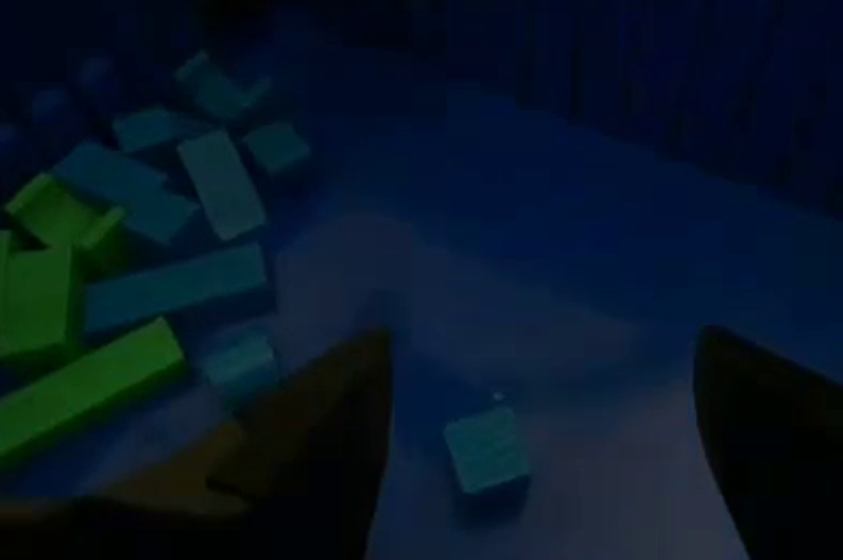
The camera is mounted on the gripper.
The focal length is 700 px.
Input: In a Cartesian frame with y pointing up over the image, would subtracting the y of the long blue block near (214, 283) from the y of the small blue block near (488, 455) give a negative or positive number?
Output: Negative
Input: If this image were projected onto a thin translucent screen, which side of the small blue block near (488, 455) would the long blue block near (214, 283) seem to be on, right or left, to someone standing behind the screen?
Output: Right
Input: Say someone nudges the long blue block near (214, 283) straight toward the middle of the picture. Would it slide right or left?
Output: Right
